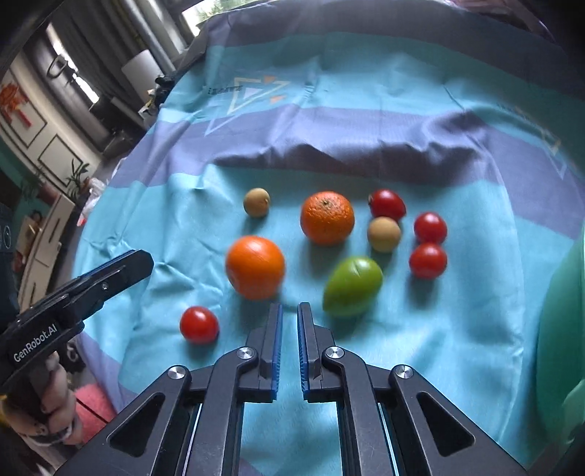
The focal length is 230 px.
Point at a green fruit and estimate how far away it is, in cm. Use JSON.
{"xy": [354, 285], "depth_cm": 12.7}
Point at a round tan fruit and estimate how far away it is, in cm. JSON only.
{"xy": [384, 233], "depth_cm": 15.4}
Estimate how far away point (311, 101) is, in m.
0.30
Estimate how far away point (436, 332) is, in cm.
12.5
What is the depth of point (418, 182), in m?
0.17
